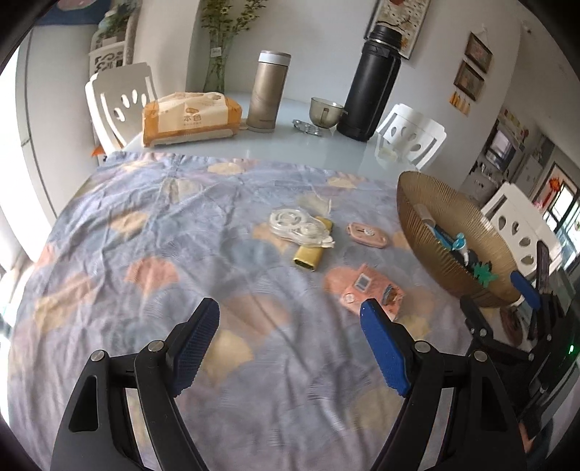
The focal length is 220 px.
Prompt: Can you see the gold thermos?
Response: Yes

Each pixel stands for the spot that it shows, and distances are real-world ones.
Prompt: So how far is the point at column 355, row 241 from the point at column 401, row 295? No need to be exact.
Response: About 9 cm

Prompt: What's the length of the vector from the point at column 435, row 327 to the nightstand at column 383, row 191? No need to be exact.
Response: Nightstand not visible

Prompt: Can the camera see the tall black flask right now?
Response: Yes

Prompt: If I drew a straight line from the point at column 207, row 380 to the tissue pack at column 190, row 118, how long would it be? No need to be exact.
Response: About 40 cm

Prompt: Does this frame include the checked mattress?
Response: No

